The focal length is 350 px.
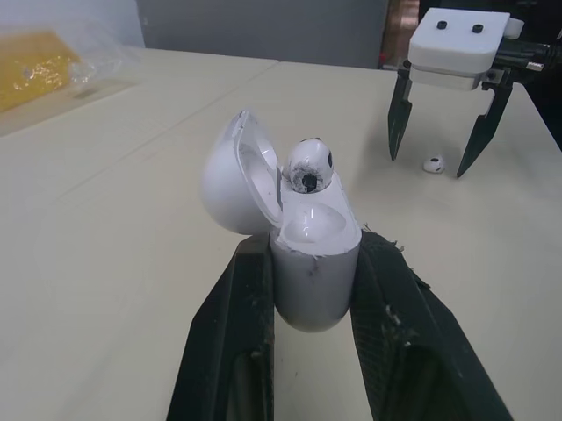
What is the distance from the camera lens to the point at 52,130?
0.383 meters

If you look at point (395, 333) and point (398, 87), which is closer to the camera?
point (395, 333)

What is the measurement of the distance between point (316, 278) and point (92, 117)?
432 mm

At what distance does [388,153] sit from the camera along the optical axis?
0.325 m

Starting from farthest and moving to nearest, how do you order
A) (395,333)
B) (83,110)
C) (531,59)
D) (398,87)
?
(83,110)
(398,87)
(531,59)
(395,333)

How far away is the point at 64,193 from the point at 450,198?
309 millimetres

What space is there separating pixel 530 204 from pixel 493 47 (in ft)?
0.443

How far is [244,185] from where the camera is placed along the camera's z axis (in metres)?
0.075

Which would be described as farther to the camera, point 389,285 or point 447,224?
point 447,224

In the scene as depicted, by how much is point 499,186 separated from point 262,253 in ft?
0.907

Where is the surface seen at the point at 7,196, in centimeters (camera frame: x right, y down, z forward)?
(-22.1, -1.1, 27.4)

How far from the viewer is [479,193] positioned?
0.273 m

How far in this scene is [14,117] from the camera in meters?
0.410

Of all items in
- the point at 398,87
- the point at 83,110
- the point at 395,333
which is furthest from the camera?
the point at 83,110

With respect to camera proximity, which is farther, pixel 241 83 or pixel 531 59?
pixel 241 83

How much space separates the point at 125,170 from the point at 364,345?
0.954 feet

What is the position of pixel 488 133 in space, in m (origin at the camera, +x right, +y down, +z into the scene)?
(0.159, -0.060, 0.263)

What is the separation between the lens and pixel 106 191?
0.923 ft

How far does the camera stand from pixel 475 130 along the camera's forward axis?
0.877 feet

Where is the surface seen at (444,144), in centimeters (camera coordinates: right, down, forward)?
(16.0, -6.6, 33.7)

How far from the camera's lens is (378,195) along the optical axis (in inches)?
10.73

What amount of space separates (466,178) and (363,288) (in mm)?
262

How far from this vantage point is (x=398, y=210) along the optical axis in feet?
0.840
